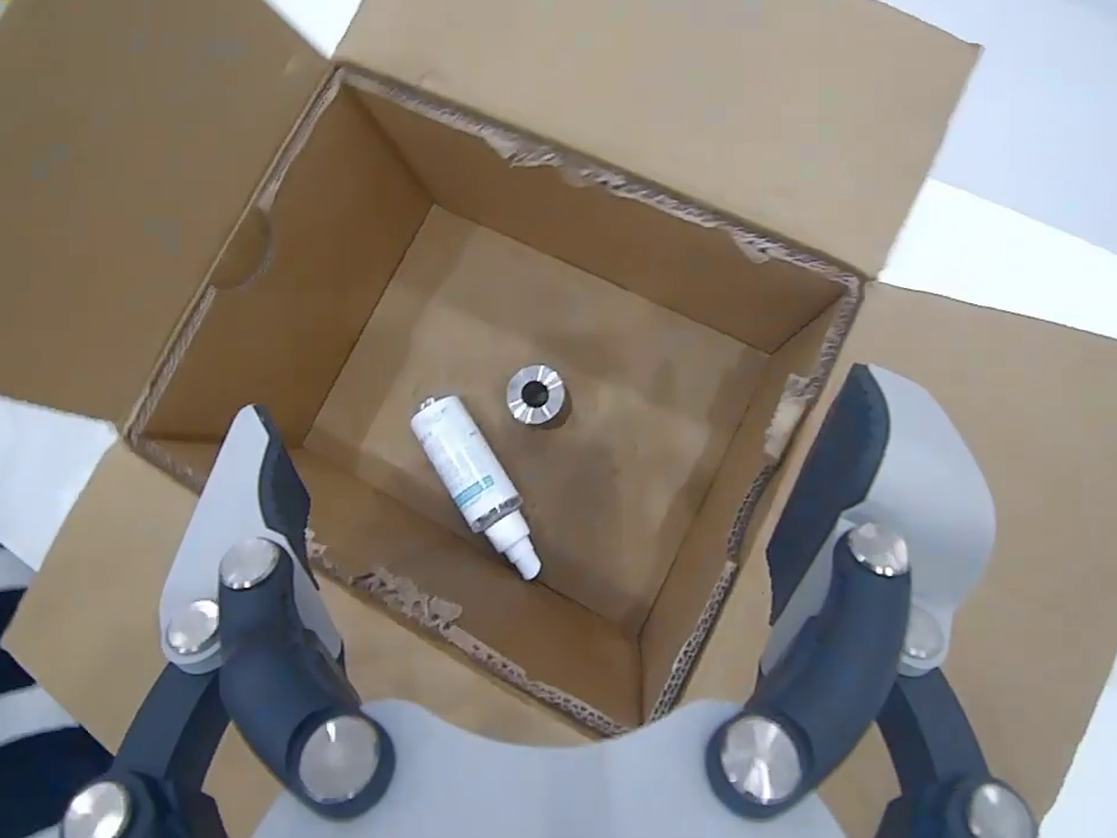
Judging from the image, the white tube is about fourteen centimetres long.
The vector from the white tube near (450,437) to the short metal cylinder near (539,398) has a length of six centimetres.
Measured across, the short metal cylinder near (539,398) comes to four centimetres.
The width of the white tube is four centimetres.
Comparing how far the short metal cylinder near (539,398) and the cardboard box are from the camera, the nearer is the cardboard box.
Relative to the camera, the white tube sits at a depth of thirty-nine centimetres.
